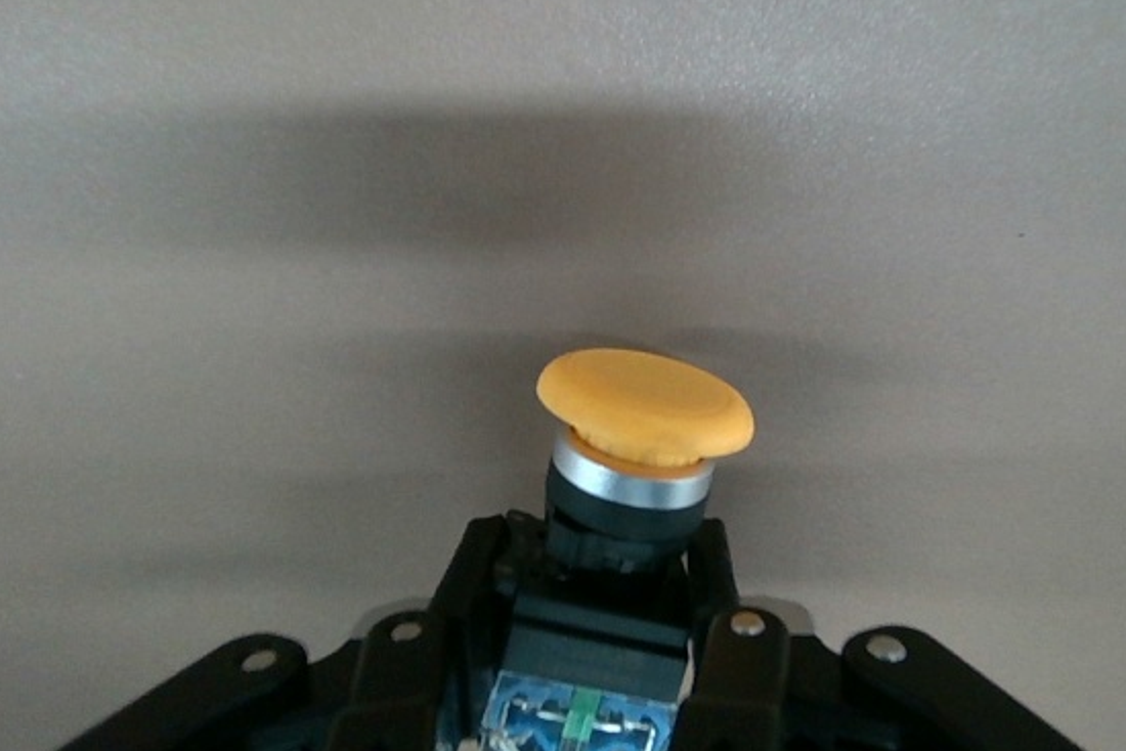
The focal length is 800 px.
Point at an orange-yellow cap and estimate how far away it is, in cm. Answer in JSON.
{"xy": [654, 412], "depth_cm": 14.1}
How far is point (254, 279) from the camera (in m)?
0.171
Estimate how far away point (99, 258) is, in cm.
17.0
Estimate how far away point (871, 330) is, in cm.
17.4
